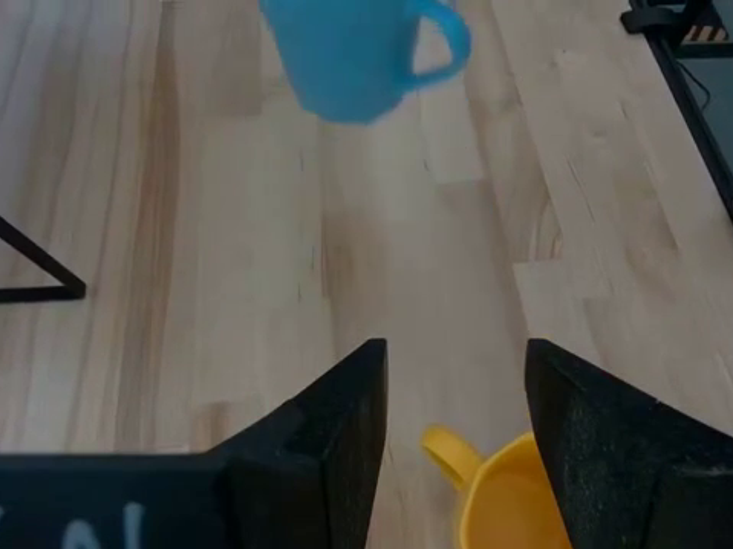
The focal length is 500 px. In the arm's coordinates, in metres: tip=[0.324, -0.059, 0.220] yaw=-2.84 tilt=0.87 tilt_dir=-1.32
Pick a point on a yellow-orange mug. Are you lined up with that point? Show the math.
Yellow-orange mug: at (510, 520)
Going straight down, the gripper lands at: (418, 493)
Error right in the image ≈ 0.056 m
Error up in the image ≈ -0.016 m
Image right, in the arm's axes = (cos(yaw), sin(yaw)) = (cos(-2.84), sin(-2.84)) = (-0.955, -0.297)
Image up, in the arm's axes = (-sin(yaw), cos(yaw)) = (0.297, -0.955)
Move = error right * image right + error up * image up = 0.056 * (-0.955, -0.297) + (-0.016) * (0.297, -0.955) = (-0.058, -0.001) m
Goal = tip + move = (0.324, -0.059) + (-0.058, -0.001) = (0.266, -0.060) m
Length of the move = sqrt((-0.058)^2 + (-0.001)^2) = 0.058 m
Lined up (within 0.02 m)? 0.058 >= 0.02, so no
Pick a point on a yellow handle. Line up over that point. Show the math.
Yellow handle: at (455, 456)
Going straight down, the gripper lands at: (418, 493)
Error right in the image ≈ 0.014 m
Error up in the image ≈ 0.007 m
Image right, in the arm's axes = (cos(yaw), sin(yaw)) = (cos(-2.84), sin(-2.84)) = (-0.955, -0.297)
Image up, in the arm's axes = (-sin(yaw), cos(yaw)) = (0.297, -0.955)
Move = error right * image right + error up * image up = 0.014 * (-0.955, -0.297) + 0.007 * (0.297, -0.955) = (-0.011, -0.011) m
Goal = tip + move = (0.324, -0.059) + (-0.011, -0.011) = (0.313, -0.070) m
Length of the move = sqrt((-0.011)^2 + (-0.011)^2) = 0.016 m
Lined up before moving (within 0.02 m)? 0.016 < 0.02, so yes
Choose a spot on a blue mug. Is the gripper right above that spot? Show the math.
Blue mug: at (346, 38)
Going straight down, the gripper lands at: (418, 493)
Error right in the image ≈ -0.041 m
Error up in the image ≈ 0.166 m
Image right, in the arm's axes = (cos(yaw), sin(yaw)) = (cos(-2.84), sin(-2.84)) = (-0.955, -0.297)
Image up, in the arm's axes = (-sin(yaw), cos(yaw)) = (0.297, -0.955)
Move = error right * image right + error up * image up = -0.041 * (-0.955, -0.297) + 0.166 * (0.297, -0.955) = (0.088, -0.146) m
Goal = tip + move = (0.324, -0.059) + (0.088, -0.146) = (0.412, -0.205) m
Length of the move = sqrt(0.088^2 + (-0.146)^2) = 0.170 m
Lined up (within 0.02 m)? 0.170 >= 0.02, so no
